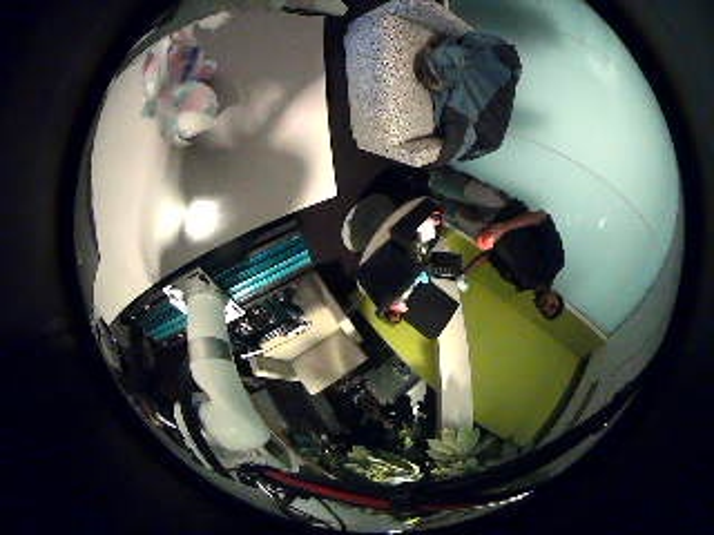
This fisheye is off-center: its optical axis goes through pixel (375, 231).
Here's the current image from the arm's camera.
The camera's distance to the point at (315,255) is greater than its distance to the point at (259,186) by forty-five inches.
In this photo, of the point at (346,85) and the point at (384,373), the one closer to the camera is the point at (346,85).
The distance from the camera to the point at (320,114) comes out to nine inches.
